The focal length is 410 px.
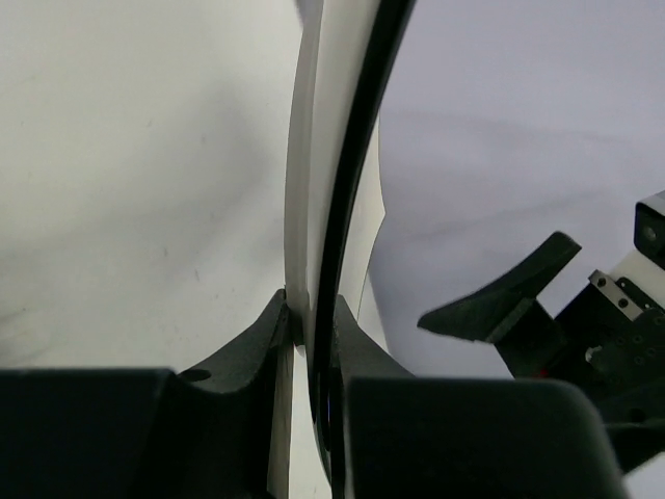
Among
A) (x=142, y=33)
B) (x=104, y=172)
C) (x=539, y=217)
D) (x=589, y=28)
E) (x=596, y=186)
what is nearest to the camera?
(x=104, y=172)

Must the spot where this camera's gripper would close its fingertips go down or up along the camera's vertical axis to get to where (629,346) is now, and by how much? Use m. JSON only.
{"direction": "down", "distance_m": 0.039}

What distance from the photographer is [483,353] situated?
0.591 metres

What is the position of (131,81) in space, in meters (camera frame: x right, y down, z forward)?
(-0.168, -0.143, 0.338)

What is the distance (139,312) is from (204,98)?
0.212 m

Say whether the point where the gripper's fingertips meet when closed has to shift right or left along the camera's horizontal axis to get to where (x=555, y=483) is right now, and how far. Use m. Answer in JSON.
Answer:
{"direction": "right", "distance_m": 0.022}

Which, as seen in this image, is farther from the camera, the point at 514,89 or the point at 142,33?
the point at 514,89

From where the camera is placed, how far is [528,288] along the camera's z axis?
11.09 inches

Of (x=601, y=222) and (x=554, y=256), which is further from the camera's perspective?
(x=601, y=222)

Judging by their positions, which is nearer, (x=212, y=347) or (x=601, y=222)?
(x=212, y=347)

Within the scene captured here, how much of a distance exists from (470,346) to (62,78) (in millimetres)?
573

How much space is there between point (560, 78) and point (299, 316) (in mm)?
453

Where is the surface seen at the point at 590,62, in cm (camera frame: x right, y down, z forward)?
(26.8, -19.5, 41.4)

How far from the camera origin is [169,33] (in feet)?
1.215

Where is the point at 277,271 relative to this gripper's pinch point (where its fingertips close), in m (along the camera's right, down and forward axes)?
(-0.053, 0.004, 0.302)

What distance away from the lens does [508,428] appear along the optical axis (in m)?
0.031

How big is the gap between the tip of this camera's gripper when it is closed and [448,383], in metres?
0.117

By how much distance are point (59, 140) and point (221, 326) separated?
0.203 m

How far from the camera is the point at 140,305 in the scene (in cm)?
33.0

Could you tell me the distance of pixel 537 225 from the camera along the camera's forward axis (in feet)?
1.620

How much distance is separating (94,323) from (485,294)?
28.5 centimetres

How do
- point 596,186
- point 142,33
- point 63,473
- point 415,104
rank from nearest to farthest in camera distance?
point 63,473
point 142,33
point 596,186
point 415,104

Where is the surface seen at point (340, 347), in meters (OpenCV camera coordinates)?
(0.002, 0.022, 0.092)

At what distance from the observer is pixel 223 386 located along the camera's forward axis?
0.065m

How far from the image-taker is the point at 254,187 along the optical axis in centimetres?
43.4

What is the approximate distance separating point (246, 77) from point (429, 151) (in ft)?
0.828

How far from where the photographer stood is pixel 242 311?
408 mm
